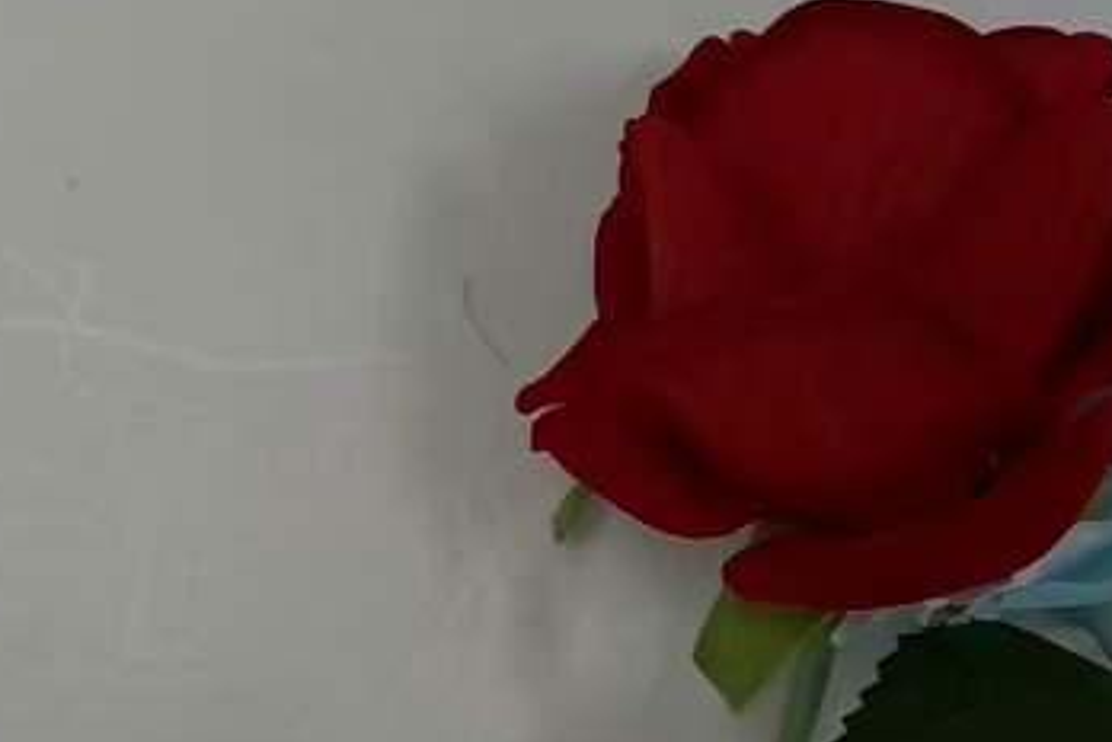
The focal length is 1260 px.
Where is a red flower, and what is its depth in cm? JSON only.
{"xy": [912, 305], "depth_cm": 14.4}
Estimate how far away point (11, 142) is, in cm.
19.6
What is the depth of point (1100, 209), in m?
0.140
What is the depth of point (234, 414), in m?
0.202
